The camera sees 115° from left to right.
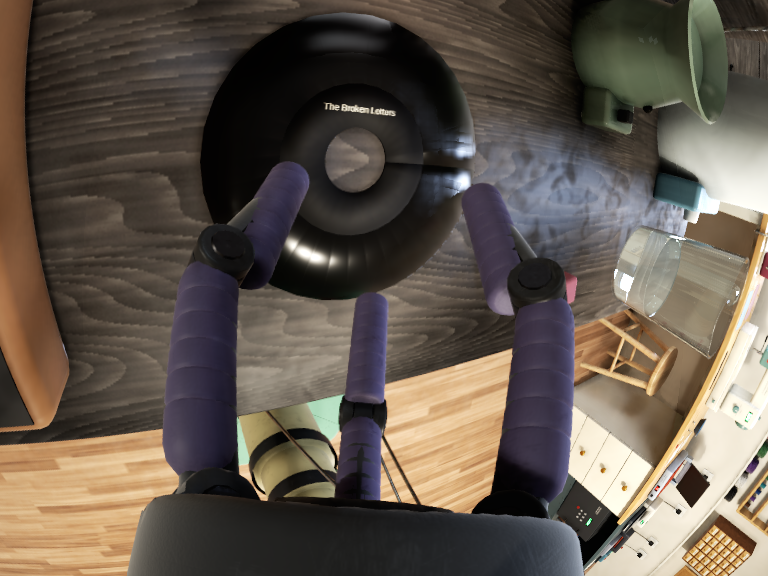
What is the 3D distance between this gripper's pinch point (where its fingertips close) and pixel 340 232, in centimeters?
10.0

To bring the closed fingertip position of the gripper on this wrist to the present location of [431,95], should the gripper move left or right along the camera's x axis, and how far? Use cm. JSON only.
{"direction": "right", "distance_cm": 3.1}

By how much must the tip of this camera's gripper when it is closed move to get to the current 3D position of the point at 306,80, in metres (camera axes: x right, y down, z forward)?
(-0.040, -0.097, 0.051)

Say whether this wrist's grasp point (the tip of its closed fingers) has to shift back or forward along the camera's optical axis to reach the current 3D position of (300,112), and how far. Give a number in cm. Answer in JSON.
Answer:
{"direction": "forward", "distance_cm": 5.7}

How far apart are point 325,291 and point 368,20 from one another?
0.17 metres

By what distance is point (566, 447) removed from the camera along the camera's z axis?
59 millimetres

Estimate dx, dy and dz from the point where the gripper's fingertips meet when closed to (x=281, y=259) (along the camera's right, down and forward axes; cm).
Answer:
(-5.7, -0.3, 8.5)

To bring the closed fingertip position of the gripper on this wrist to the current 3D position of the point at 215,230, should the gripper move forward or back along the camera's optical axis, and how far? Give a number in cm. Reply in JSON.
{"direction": "back", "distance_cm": 5.0}

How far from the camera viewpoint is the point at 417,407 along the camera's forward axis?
143.1cm

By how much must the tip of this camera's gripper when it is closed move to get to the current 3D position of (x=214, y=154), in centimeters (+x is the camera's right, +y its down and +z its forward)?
(-8.5, -5.5, 4.6)

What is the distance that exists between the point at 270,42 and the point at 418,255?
16.2cm

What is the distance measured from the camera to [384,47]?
7.49 inches

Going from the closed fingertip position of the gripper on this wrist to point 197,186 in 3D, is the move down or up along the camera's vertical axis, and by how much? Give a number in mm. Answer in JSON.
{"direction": "up", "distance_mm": 40}

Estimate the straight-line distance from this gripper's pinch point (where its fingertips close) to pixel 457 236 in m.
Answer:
0.15

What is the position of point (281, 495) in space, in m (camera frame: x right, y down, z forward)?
(-0.167, 0.338, 0.548)

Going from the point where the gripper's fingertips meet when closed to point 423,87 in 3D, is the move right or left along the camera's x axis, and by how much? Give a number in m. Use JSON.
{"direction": "right", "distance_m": 0.026}

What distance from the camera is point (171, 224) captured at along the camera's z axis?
0.18m

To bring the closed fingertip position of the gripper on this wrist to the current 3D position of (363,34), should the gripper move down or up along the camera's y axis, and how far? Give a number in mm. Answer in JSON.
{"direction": "up", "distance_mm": 128}

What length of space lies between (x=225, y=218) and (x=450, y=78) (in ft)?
0.53

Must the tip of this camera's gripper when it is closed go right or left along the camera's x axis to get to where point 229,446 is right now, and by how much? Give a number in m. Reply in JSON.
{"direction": "left", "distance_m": 0.024}
